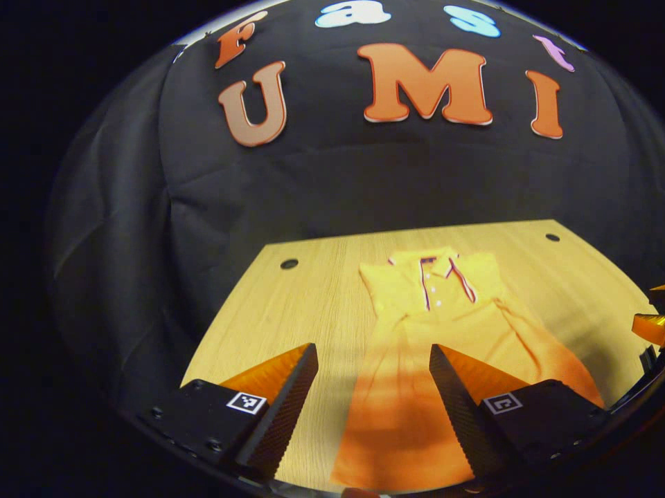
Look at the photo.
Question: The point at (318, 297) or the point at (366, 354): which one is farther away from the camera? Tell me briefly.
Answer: It would be the point at (318, 297).

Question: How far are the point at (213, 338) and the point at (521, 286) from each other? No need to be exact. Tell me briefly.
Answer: About 0.63 metres apart.

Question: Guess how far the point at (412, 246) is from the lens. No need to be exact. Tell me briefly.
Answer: Roughly 0.56 metres.

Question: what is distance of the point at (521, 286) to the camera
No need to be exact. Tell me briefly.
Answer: Depth: 0.32 metres.

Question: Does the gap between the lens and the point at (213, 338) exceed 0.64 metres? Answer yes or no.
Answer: No

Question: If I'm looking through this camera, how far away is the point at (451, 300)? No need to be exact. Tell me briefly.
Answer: About 0.34 metres from the camera.

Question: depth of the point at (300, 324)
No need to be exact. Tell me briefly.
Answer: 0.38 metres.

